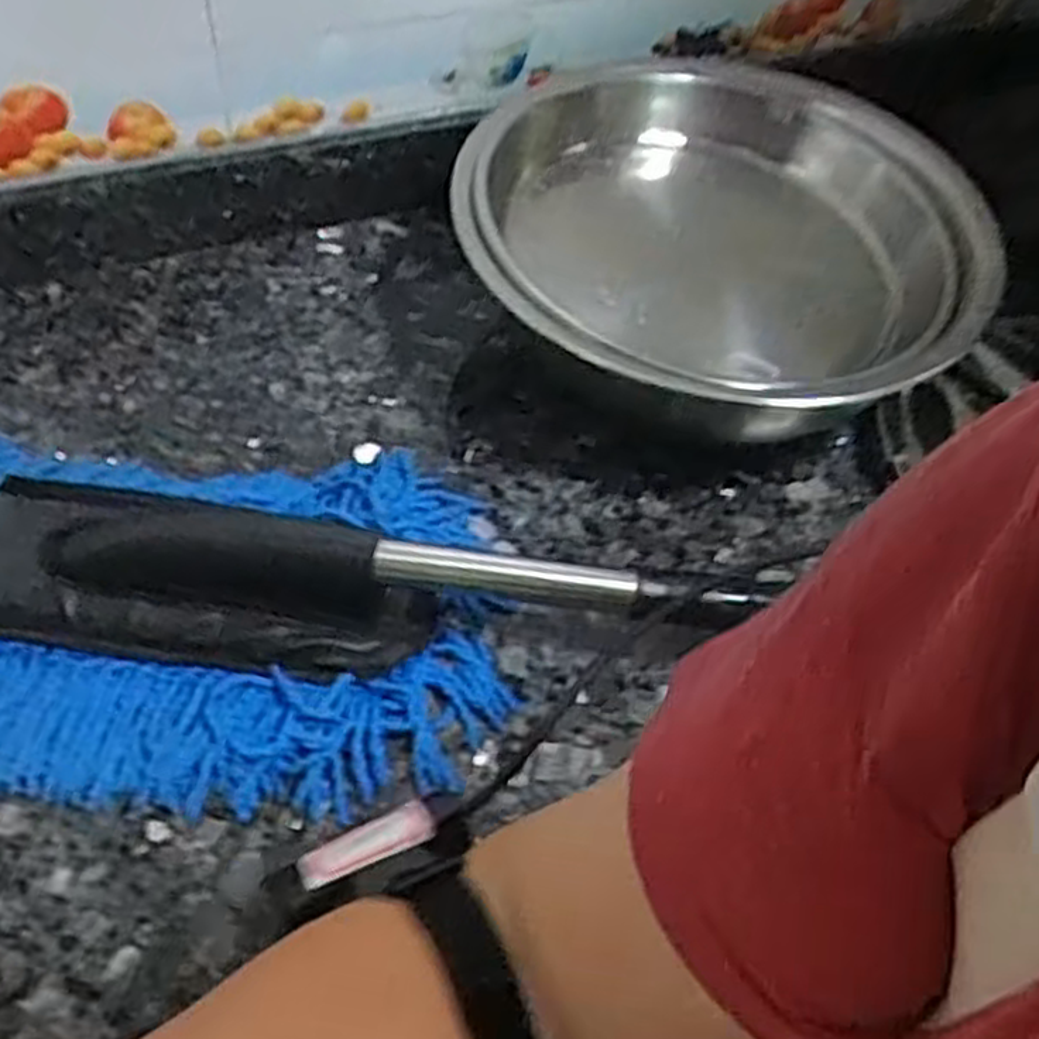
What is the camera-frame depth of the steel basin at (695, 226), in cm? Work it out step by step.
Edges: (458, 153), (983, 330)
Physical size parallel to the image plane ≈ 36.3 cm
Size in pixels = √((983 - 458)² + (330 - 153)²) = 554 px
Focal length ≈ 1030 px
Depth = focal length · physical size / size in pixels = 1030 · 36.3 / 554 = 67.5 cm
